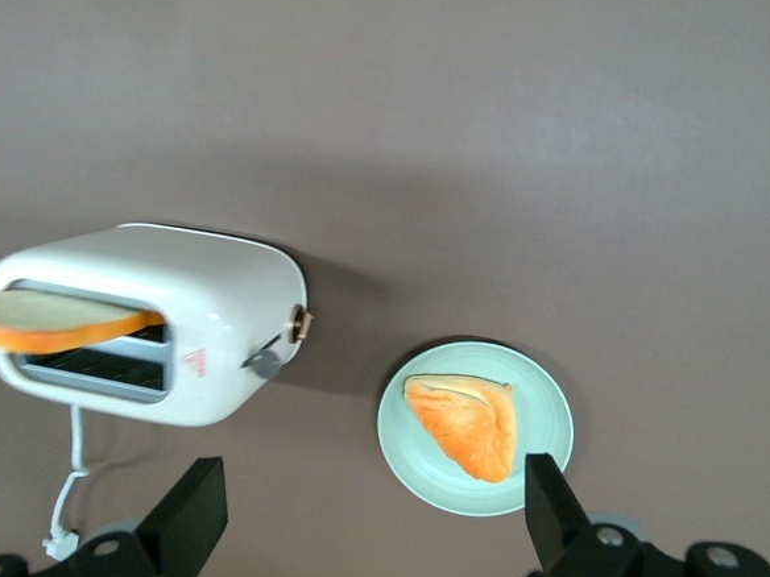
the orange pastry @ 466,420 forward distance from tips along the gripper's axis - 33 centimetres
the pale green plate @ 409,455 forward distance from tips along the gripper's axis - 38 centimetres
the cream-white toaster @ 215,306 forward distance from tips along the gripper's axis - 23 centimetres
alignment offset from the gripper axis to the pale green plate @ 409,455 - 1 centimetre to the right; 19 centimetres down
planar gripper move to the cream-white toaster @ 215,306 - 14 centimetres to the left; 0 centimetres up
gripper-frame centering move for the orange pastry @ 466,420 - 6 centimetres to the right; 13 centimetres down
